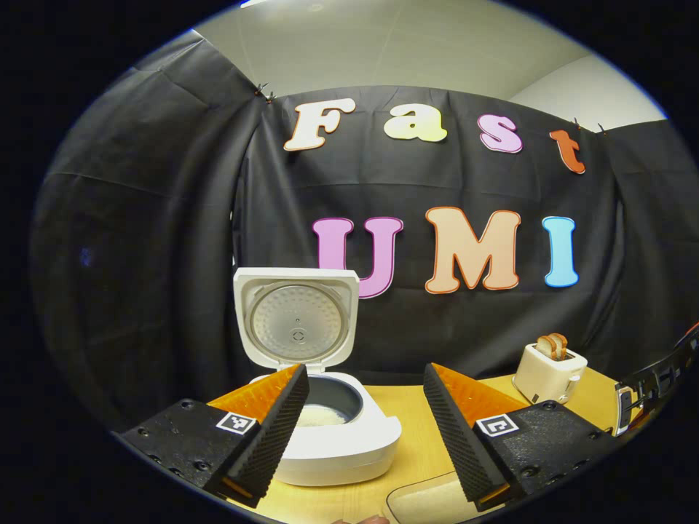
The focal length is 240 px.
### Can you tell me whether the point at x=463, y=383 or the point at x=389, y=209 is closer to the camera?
the point at x=463, y=383

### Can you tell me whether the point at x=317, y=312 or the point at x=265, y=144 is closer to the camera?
the point at x=317, y=312

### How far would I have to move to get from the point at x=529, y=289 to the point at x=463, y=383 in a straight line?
77.0 centimeters

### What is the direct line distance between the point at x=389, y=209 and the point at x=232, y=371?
87.7 centimeters

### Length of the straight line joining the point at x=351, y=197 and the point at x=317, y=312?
48.8 centimeters

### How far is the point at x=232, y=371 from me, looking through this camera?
71.2 centimeters

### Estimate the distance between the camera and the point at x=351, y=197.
76.8 centimeters

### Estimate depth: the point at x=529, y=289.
62.7 centimeters

